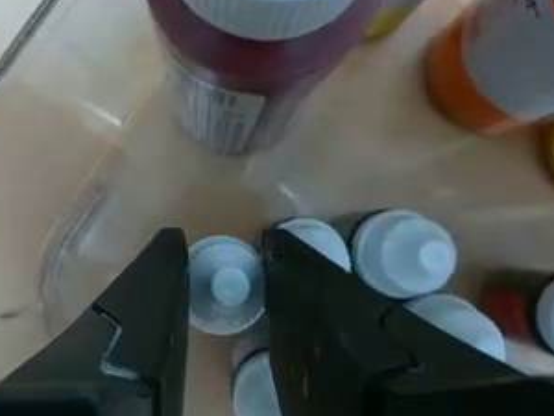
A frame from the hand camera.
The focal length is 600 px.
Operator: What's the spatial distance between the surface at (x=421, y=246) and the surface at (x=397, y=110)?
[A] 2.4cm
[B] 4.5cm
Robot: B
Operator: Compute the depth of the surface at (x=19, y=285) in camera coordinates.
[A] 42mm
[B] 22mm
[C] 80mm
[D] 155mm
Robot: D
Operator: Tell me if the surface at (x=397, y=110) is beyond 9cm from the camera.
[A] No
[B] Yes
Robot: B
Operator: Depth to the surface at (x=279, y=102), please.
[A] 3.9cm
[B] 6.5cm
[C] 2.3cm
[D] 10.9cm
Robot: D
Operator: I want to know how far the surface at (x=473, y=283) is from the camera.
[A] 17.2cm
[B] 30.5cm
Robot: A
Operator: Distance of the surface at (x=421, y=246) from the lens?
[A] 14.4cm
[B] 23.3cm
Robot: A
